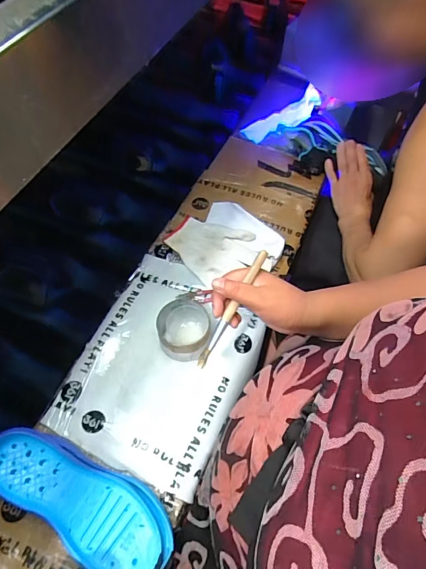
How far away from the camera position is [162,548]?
0.434 metres

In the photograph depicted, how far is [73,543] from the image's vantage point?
43.2cm

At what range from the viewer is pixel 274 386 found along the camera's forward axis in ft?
1.343

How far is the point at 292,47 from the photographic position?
1055 millimetres

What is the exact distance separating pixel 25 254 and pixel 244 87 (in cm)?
75.1

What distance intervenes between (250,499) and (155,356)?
0.311 meters

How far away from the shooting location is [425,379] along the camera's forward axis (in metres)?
0.233

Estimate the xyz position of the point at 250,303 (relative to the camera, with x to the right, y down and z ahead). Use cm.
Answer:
(4.2, 2.2, 42.5)

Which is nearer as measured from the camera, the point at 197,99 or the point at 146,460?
the point at 146,460

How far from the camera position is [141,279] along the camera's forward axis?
685 mm

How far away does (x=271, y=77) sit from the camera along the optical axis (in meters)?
1.102

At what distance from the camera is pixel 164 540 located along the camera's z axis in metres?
0.443

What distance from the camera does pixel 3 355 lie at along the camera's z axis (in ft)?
2.124

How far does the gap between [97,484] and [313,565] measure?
0.344m

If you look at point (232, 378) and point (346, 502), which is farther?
point (232, 378)

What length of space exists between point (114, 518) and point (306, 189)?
0.715m

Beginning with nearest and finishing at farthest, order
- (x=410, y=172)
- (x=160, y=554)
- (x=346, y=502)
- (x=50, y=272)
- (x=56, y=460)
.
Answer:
(x=346, y=502)
(x=160, y=554)
(x=56, y=460)
(x=410, y=172)
(x=50, y=272)

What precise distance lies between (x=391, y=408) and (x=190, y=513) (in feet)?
1.219

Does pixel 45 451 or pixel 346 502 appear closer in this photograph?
pixel 346 502

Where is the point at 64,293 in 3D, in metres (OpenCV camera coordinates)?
(-0.276, 0.018, 0.719)

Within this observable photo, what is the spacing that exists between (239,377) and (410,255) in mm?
334

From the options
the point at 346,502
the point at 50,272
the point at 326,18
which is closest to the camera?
the point at 346,502

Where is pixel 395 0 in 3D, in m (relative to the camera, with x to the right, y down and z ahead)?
(0.269, -0.415, 0.578)
